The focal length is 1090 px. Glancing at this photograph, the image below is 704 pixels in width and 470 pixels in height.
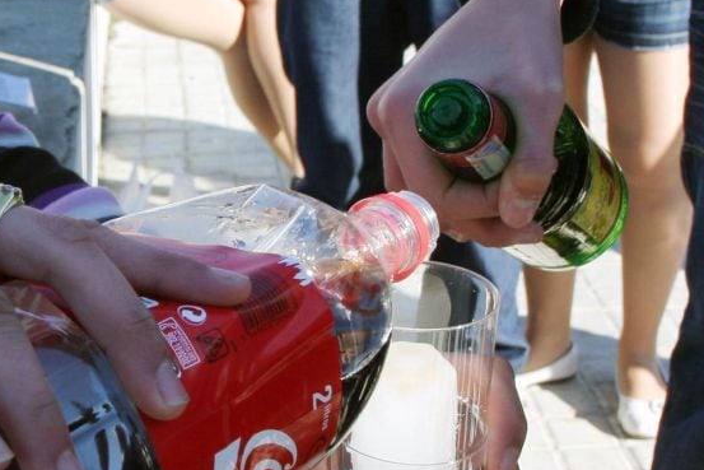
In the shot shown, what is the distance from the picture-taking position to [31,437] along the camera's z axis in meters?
0.55

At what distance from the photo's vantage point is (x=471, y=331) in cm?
83

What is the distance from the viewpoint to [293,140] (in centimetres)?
384

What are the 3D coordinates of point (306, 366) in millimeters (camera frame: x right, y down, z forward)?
(-30, 84, 704)

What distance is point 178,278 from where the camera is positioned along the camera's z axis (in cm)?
66

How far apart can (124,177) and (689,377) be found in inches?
111

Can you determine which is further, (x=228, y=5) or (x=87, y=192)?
(x=228, y=5)

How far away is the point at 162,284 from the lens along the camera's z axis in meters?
0.66

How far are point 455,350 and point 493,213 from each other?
26 centimetres

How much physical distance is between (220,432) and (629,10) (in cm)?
198

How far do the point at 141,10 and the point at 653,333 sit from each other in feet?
6.12

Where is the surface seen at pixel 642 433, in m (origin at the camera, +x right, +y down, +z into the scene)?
(0.75, 0.51, 2.82)

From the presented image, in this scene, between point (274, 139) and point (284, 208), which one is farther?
point (274, 139)

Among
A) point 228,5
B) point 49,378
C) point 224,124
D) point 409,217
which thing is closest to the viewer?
point 49,378

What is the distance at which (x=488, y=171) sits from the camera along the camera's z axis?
103cm

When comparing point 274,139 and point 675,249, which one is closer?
point 675,249

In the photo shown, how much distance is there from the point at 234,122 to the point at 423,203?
4016 mm

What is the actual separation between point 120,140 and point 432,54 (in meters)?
3.66

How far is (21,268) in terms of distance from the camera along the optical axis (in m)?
0.66

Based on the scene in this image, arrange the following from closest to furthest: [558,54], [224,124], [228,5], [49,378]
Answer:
[49,378] → [558,54] → [228,5] → [224,124]

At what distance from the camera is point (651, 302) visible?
282cm

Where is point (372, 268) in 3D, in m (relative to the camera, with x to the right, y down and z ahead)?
(0.02, 0.03, 0.89)

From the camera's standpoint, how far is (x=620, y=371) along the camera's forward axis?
2.91m
